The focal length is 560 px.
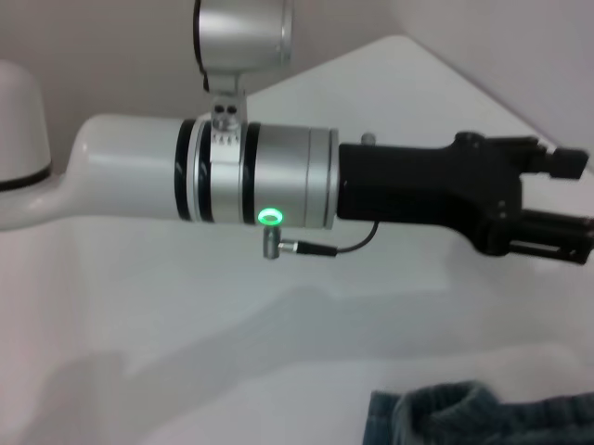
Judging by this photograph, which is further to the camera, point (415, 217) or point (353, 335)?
point (353, 335)

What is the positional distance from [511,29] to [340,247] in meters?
0.244

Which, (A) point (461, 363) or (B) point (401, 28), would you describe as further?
(B) point (401, 28)

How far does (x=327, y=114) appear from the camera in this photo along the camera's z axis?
66.4 centimetres

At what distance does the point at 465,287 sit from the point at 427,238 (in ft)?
0.205

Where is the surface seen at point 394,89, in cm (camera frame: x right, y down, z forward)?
(10.8, -15.9, 66.4)

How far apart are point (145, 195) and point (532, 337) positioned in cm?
28.8

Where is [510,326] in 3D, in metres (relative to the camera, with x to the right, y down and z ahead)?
(0.152, 0.076, 0.417)

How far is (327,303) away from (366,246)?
6.9 cm

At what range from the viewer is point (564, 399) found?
370 mm

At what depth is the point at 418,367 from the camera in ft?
1.357

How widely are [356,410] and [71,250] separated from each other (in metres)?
0.364

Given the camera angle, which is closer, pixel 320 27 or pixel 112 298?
pixel 112 298

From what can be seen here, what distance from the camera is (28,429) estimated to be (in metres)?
0.461

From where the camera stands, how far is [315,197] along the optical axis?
291mm

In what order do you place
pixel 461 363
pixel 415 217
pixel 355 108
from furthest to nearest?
pixel 355 108 → pixel 461 363 → pixel 415 217

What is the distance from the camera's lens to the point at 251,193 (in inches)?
11.50

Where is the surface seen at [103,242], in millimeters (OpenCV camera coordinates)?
(-212, 20, 601)

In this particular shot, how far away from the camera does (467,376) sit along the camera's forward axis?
39.9 cm

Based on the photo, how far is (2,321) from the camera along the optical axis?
21.93 inches

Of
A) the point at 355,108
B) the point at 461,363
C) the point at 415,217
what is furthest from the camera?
the point at 355,108

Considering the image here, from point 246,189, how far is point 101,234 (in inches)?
14.71

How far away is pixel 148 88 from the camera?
81.3 centimetres
